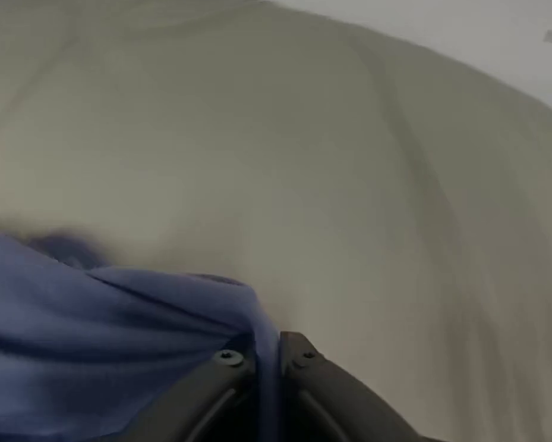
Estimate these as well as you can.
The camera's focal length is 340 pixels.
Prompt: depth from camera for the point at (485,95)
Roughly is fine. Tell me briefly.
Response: Around 58 cm.

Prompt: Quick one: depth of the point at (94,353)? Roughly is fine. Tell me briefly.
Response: The depth is 13 cm.

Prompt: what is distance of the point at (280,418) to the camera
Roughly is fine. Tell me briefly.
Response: Looks like 9 cm.

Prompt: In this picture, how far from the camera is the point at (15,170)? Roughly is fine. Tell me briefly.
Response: 22 cm or so.

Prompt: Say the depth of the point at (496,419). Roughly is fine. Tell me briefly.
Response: Estimated at 18 cm.

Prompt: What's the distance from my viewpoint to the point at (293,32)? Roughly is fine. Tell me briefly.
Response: I'd estimate 52 cm.

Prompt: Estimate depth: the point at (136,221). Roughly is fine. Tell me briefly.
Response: About 22 cm.

